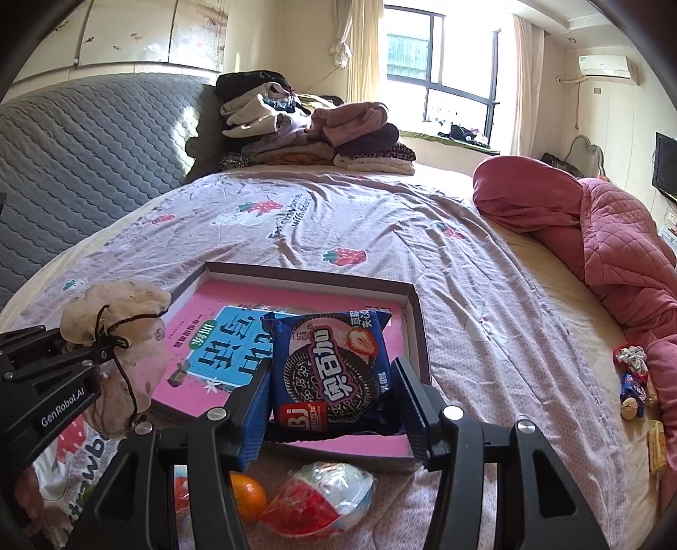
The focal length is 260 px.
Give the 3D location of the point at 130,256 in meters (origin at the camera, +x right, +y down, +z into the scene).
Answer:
(-0.416, -0.081, 0.401)

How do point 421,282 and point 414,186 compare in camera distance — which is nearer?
point 421,282

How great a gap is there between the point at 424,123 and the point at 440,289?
117.17 inches

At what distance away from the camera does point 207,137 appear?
3.242 feet

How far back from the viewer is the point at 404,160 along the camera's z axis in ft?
3.544

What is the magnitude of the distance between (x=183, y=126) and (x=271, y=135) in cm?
43.5

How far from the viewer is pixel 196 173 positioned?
0.980 m

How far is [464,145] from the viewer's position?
85.39 inches

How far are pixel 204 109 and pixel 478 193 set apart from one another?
1295 mm

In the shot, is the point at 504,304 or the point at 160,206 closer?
the point at 504,304

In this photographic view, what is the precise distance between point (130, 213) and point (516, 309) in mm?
1042

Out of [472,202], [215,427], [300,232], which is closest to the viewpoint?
[215,427]

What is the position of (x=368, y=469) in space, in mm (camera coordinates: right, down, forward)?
(24, 128, 160)

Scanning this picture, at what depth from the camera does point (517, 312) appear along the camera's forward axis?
0.327 meters

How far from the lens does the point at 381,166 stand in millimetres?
1054

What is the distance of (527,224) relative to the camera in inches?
22.56

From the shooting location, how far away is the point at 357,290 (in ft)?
1.106
